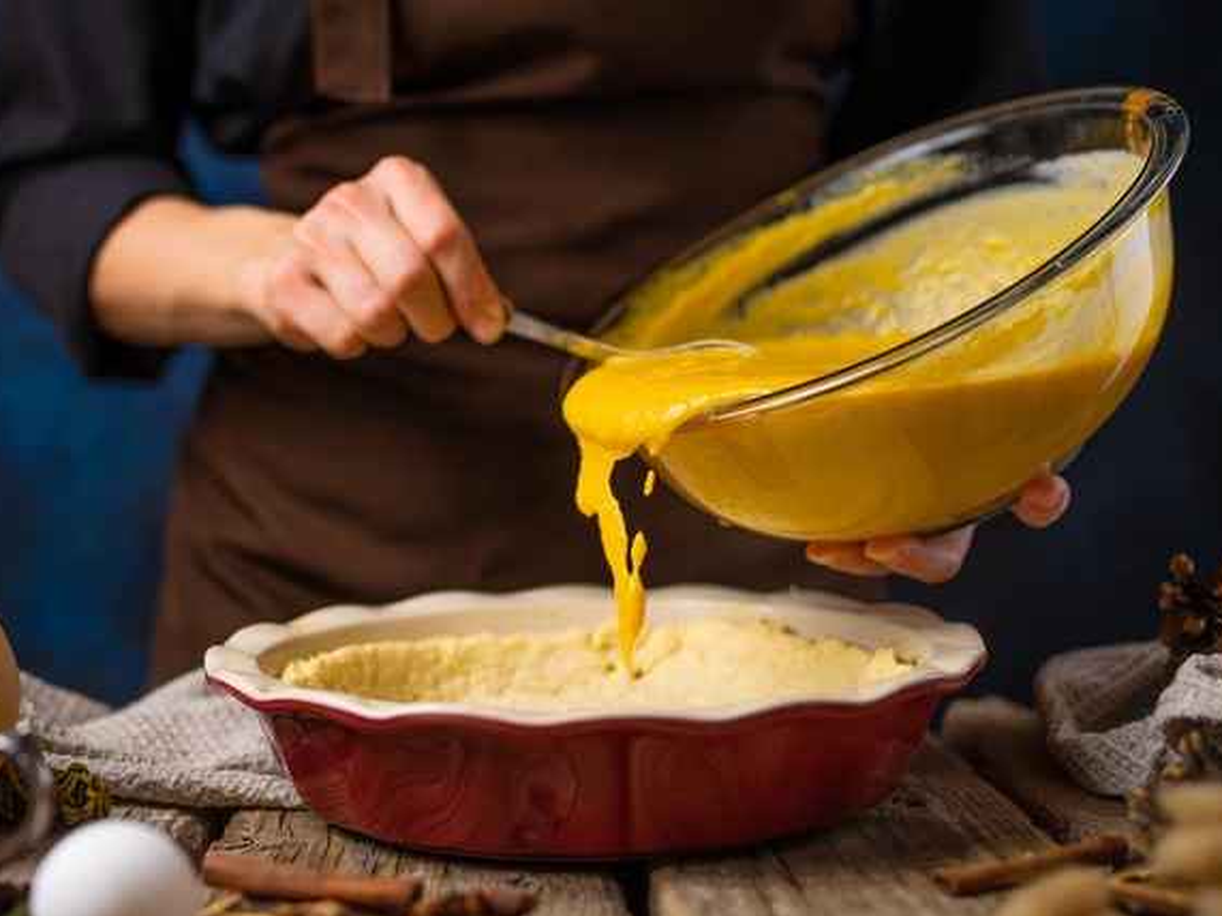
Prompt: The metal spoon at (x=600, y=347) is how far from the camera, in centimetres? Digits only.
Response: 108.8

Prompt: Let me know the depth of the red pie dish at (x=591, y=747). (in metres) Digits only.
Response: 0.907

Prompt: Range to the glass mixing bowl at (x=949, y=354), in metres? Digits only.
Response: 0.944

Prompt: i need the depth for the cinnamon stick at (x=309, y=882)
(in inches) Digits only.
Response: 34.7

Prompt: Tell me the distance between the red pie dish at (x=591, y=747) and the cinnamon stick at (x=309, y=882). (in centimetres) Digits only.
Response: 10.2

